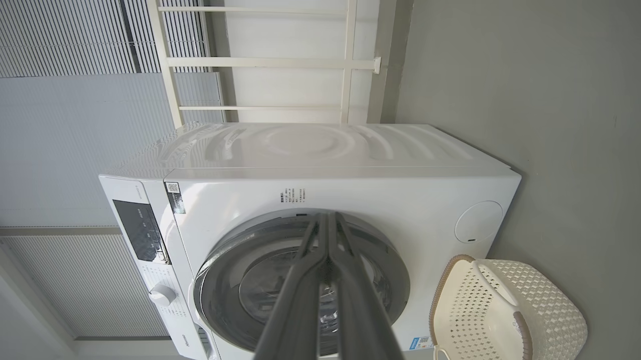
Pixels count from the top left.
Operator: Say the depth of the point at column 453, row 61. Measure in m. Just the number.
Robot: 0.691
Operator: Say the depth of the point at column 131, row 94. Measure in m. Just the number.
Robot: 1.059
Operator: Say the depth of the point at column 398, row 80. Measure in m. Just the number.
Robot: 1.005
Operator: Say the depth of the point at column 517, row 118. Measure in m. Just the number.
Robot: 0.493
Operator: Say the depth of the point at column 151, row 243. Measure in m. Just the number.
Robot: 0.464
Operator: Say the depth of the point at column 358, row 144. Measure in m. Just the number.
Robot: 0.536
